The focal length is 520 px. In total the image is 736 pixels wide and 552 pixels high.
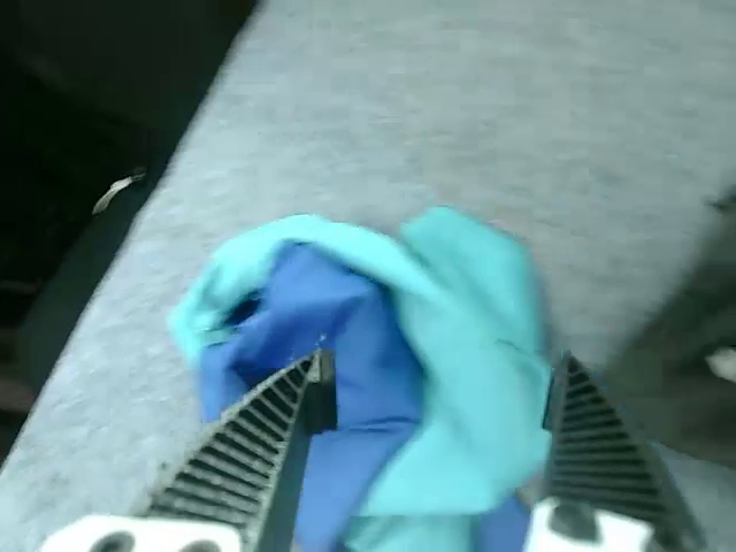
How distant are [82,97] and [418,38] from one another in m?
0.638

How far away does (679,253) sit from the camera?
280 millimetres

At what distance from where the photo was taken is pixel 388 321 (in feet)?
0.842

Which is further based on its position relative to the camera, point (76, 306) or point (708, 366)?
point (76, 306)

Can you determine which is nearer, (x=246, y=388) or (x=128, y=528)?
(x=128, y=528)

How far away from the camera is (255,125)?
0.404 meters

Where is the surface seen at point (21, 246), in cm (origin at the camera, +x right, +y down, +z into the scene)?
(-62.6, -5.5, 94.4)

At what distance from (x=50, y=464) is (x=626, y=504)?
410mm

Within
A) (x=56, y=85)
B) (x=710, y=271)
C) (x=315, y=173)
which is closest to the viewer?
(x=710, y=271)

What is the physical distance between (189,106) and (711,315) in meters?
0.582

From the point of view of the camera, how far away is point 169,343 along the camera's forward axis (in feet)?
1.221

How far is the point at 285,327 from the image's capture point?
25.9 cm

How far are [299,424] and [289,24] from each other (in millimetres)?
397

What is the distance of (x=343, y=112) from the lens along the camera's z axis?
0.381 meters

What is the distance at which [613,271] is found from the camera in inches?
11.35

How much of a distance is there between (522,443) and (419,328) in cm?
7.6

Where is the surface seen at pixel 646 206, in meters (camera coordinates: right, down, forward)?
(0.158, -0.040, 0.293)

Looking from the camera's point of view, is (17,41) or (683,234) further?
(17,41)

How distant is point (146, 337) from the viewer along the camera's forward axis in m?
0.380

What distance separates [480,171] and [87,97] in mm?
699

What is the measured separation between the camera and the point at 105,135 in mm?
894

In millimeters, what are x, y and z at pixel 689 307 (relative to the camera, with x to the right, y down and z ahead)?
(162, 15, 262)

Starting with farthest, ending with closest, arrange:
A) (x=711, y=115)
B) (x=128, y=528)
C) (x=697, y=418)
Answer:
(x=711, y=115)
(x=697, y=418)
(x=128, y=528)
